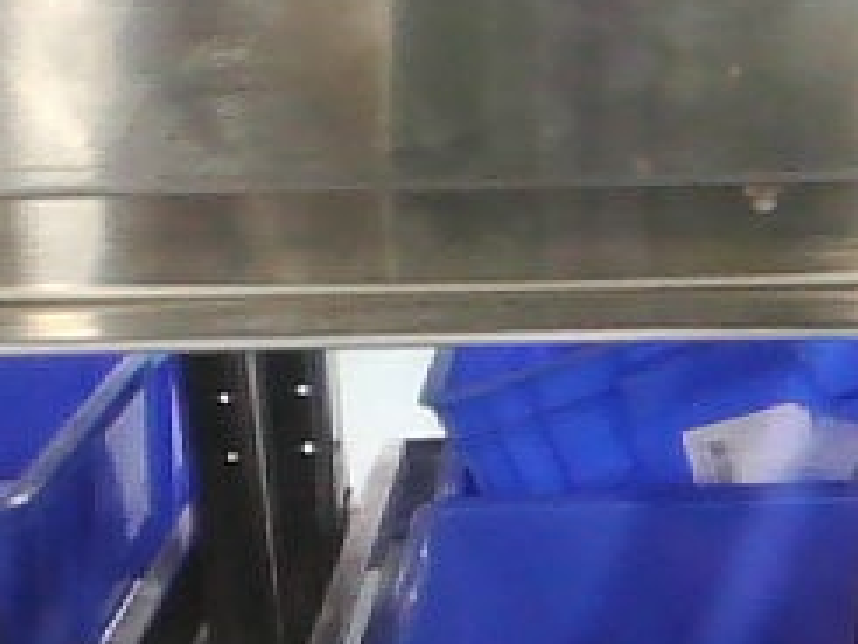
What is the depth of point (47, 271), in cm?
34.6
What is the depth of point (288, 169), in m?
0.31
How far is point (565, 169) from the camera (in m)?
0.31
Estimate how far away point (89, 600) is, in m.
1.09
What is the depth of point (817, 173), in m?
0.31
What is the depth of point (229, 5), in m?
0.30
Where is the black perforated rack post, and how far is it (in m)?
(267, 425), 1.245 m
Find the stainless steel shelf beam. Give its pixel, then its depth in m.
(134, 68), 0.306 m
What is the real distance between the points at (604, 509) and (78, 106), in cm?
69.1
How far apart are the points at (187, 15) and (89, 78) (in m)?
0.02
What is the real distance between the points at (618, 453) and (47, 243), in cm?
64.1
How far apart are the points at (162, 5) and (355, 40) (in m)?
0.03
